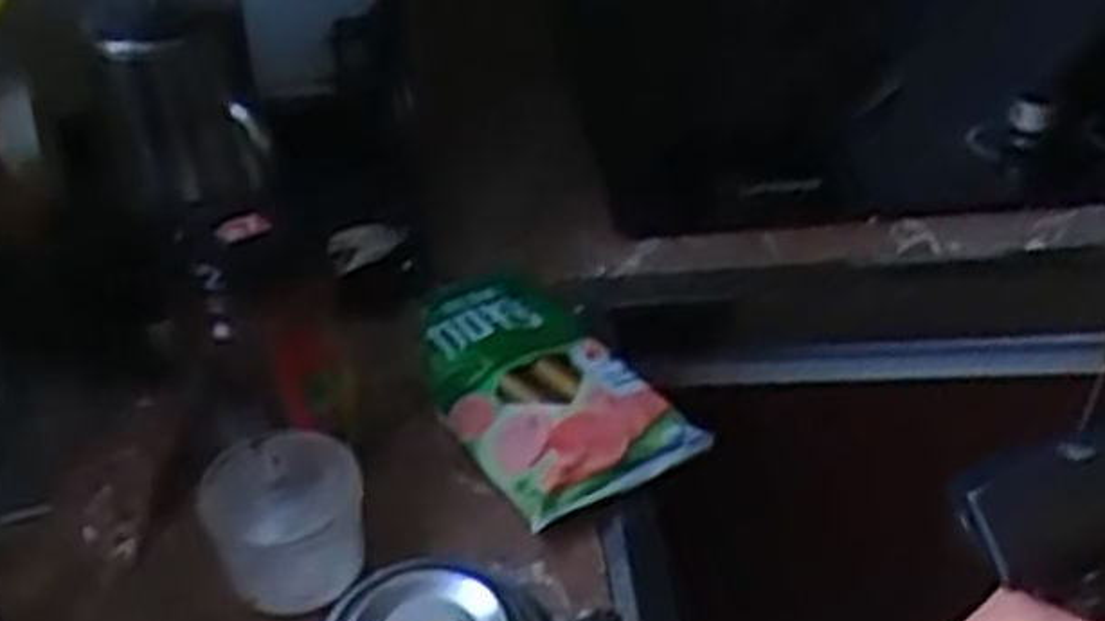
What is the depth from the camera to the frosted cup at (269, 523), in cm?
65.9
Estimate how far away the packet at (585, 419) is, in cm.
75.7
